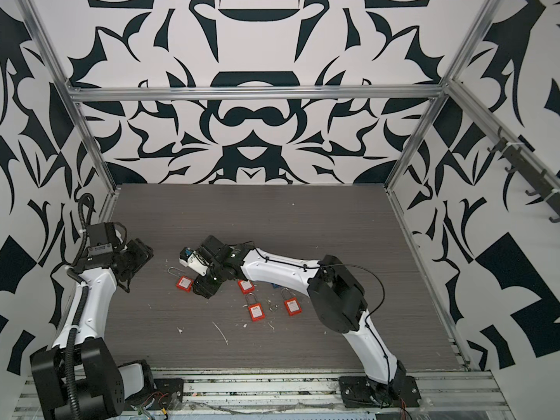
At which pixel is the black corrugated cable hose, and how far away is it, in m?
(72, 273), 0.601 m
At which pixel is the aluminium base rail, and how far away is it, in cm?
(385, 393), 65.1 cm
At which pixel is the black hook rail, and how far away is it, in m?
(520, 161), 0.666 m
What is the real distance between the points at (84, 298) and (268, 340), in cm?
54.0
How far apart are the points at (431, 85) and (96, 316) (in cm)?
114.3
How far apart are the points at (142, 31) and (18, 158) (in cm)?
48.3
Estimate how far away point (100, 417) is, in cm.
42.0
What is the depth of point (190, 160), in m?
1.186
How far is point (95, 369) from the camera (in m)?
0.410
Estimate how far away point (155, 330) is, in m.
0.874
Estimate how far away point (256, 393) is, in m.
0.764
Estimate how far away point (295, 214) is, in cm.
118.5
